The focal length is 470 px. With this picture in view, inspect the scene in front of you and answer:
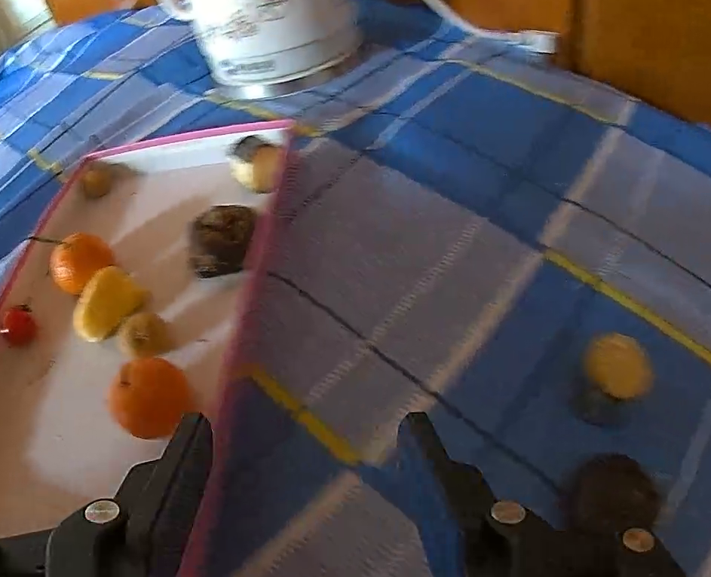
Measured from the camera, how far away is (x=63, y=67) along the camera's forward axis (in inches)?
24.46

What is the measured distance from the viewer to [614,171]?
281mm

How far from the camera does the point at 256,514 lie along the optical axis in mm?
182

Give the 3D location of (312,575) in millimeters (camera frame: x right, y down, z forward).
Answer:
(-15, 119, 165)

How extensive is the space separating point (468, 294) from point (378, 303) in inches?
1.89

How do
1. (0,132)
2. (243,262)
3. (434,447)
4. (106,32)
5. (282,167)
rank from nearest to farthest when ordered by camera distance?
(434,447), (243,262), (282,167), (0,132), (106,32)

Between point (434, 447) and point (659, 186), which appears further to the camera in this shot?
point (659, 186)

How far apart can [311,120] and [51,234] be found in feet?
0.728

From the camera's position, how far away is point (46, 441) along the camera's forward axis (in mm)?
208

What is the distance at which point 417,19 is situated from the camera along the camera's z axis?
1.445ft

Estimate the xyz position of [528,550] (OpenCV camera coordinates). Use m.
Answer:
(0.032, 0.045, 0.068)

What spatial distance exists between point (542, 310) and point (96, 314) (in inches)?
9.54

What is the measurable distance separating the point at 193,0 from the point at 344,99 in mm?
169

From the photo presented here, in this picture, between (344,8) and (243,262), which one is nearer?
(243,262)

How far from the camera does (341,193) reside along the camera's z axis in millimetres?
291

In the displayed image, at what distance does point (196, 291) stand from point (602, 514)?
0.237 meters

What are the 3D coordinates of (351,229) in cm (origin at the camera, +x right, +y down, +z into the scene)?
(-0.2, -3.5, 27.3)

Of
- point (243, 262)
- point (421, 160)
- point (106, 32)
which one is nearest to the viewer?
point (243, 262)

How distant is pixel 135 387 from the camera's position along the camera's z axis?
18.7cm

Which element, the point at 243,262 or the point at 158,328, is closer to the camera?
the point at 158,328

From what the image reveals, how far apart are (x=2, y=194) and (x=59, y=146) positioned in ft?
0.267

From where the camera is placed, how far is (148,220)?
30.5 cm

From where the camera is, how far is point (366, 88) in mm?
371
